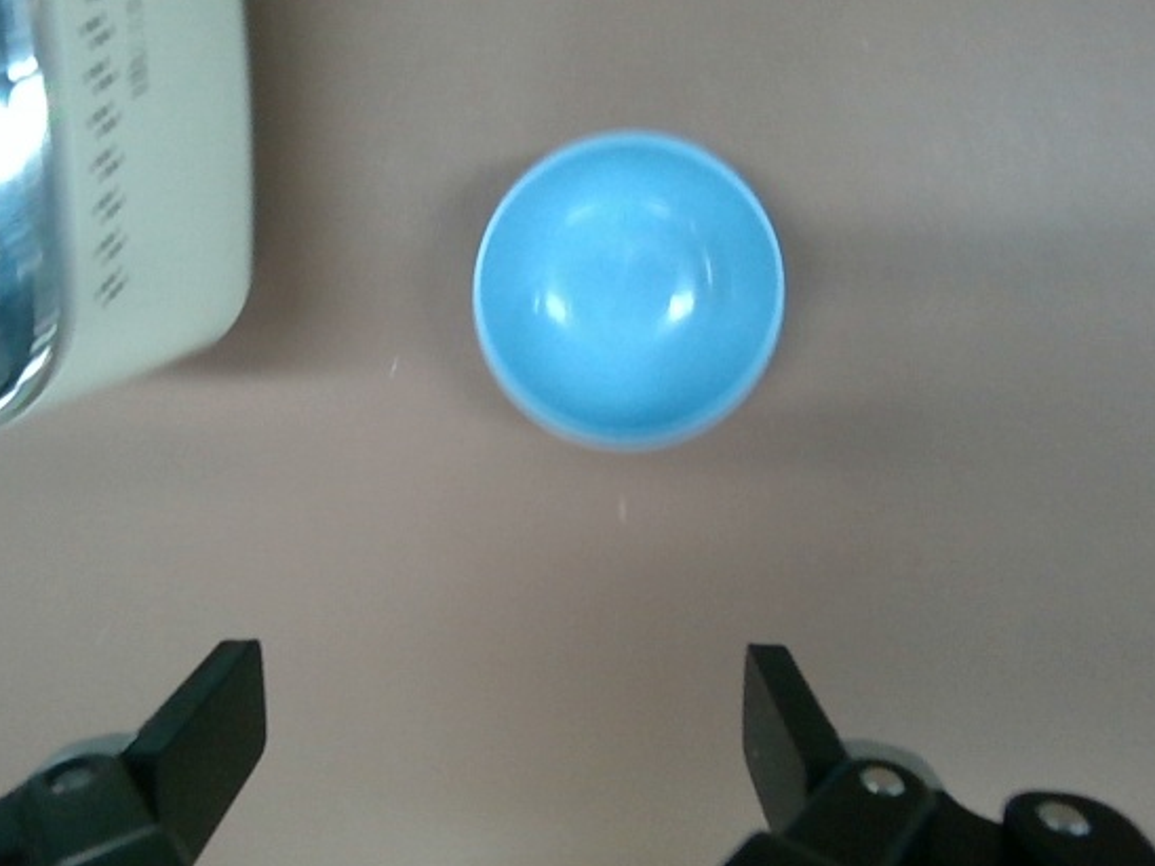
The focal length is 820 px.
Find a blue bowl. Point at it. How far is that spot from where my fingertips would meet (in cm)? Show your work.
Where the fingertips would meet: at (503, 692), depth ≈ 16.4 cm
Blue bowl: at (629, 260), depth ≈ 39.2 cm
Forward = object depth - fingertip depth = 39.2 - 16.4 = 22.8 cm
Right of the fingertips ≈ 4.6 cm
Down from the fingertips ≈ -12.2 cm
Distance = sqrt(forward^2 + right^2 + down^2) = sqrt(22.8^2 + 4.6^2 + (-12.2)^2) = 26.3 cm
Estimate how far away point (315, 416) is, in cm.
42.4
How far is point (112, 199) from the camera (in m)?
0.266
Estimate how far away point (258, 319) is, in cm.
41.4
